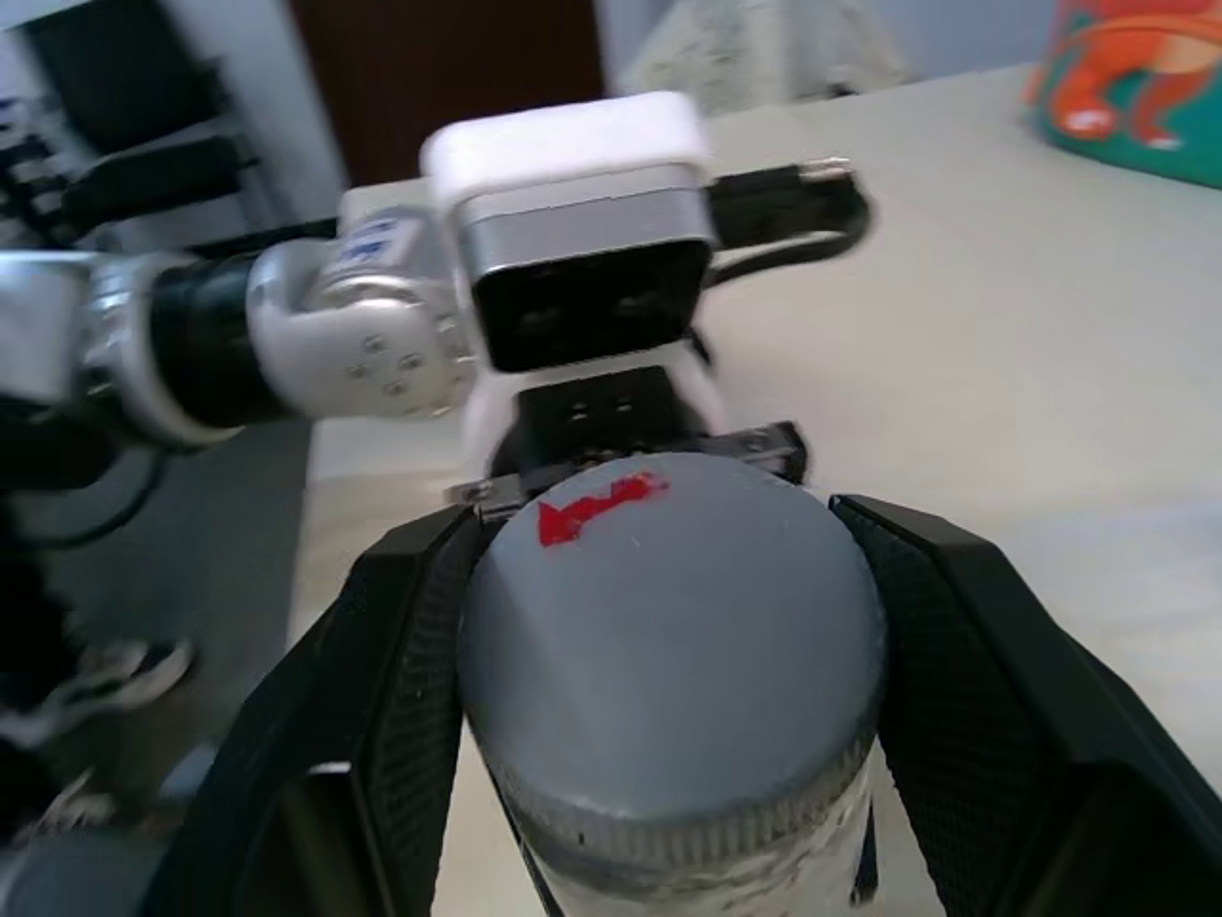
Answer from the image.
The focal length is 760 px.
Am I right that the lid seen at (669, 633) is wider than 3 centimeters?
yes
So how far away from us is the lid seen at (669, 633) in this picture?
Depth: 79 millimeters.
